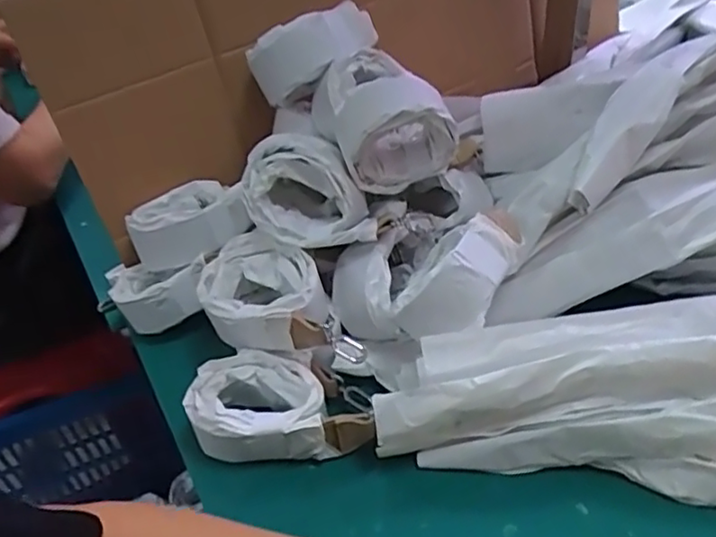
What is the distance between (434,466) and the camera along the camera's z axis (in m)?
0.466

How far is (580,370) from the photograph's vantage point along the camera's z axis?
1.386 feet

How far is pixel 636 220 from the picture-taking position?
1.624 feet

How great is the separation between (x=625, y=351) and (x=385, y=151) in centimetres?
25.4

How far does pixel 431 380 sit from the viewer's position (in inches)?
17.26

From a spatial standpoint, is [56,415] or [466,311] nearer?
[466,311]

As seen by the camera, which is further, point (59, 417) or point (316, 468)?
point (59, 417)

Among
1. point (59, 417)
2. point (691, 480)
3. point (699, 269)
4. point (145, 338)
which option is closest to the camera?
point (691, 480)

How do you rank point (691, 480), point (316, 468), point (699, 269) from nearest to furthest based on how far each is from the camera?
point (691, 480), point (316, 468), point (699, 269)

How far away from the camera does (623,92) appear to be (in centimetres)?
50.7

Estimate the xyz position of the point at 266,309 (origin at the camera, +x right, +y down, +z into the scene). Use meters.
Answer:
(-0.072, 0.032, 0.486)

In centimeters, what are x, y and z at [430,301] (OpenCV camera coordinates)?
(5.4, 2.4, 46.3)

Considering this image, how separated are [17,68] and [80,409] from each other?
0.665m

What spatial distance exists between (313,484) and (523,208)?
277mm

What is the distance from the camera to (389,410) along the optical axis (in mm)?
436

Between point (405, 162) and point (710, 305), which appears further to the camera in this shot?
point (405, 162)

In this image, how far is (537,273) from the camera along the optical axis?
508 millimetres

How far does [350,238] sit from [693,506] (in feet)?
1.026

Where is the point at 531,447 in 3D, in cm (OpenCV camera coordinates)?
(12.4, 12.8, 44.7)

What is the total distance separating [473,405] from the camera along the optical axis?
16.96 inches

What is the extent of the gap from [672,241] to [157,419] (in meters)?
0.857

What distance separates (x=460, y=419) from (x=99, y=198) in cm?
61.3

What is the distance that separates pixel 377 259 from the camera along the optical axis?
51.2cm
